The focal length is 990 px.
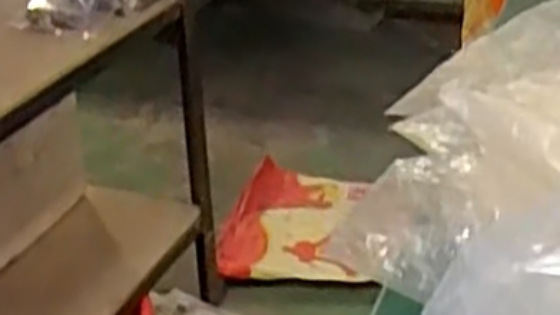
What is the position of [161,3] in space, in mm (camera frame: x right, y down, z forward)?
(-164, -212, 1360)

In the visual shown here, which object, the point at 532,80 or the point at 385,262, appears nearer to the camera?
the point at 385,262

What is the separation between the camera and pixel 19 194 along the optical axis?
1.517m

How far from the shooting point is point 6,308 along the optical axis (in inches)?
56.83

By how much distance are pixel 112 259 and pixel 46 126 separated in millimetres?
236

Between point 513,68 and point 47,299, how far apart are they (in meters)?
0.890

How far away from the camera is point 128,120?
239.4cm

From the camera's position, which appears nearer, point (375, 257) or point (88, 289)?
point (375, 257)

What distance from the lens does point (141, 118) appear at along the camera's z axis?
93.42 inches

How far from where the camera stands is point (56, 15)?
1387mm

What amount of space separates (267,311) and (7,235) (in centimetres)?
47.3

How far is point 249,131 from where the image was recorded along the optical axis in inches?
93.44

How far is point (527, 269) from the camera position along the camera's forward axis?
0.851 feet

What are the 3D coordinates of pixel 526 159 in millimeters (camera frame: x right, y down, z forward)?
(122, 1, 492)

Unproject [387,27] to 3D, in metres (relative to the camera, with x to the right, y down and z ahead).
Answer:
(0.268, -0.324, 2.473)

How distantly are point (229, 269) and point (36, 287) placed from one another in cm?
42.7

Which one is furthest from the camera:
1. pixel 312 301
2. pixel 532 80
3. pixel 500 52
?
pixel 312 301

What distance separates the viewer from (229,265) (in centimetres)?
181.2

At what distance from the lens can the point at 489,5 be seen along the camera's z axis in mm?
1408

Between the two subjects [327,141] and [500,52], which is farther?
[327,141]

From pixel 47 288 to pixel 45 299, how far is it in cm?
3.1

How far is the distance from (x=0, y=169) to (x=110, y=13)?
306mm

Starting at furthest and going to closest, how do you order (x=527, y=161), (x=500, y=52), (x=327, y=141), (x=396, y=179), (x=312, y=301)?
(x=327, y=141) > (x=312, y=301) > (x=500, y=52) > (x=396, y=179) > (x=527, y=161)
